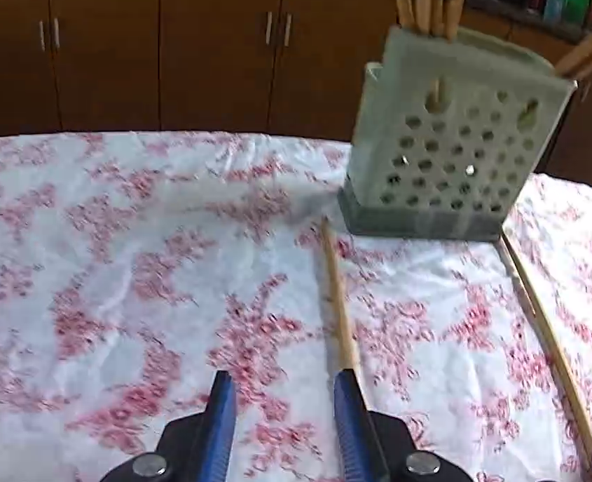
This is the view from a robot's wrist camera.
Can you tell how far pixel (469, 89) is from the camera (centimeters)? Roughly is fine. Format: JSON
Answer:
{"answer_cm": 23}
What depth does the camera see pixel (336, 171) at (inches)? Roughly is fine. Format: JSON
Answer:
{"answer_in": 14}
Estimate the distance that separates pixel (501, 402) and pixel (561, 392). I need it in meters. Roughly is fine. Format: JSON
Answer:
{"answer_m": 0.05}
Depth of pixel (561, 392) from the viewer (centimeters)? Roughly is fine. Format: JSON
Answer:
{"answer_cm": 21}
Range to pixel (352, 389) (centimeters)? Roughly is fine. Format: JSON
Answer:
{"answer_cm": 10}
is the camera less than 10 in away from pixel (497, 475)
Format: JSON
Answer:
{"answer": true}
